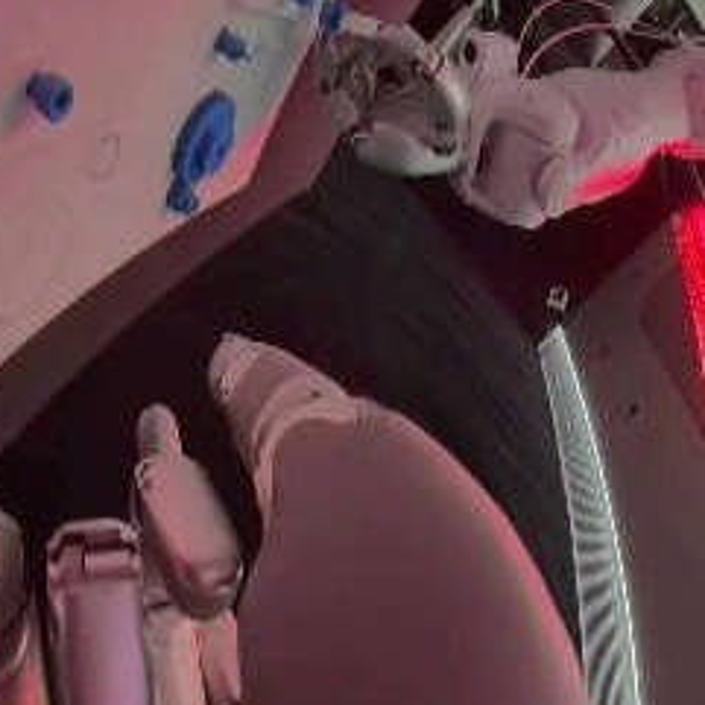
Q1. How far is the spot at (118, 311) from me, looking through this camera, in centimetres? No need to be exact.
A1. 32 centimetres.

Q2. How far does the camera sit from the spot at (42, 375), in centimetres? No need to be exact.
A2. 23 centimetres.

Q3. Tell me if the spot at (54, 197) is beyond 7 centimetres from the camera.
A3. Yes.

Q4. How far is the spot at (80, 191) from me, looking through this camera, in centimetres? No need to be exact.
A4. 18 centimetres.

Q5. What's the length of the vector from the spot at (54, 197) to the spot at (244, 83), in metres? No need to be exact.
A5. 0.18 metres.

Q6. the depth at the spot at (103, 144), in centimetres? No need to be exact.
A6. 18 centimetres.

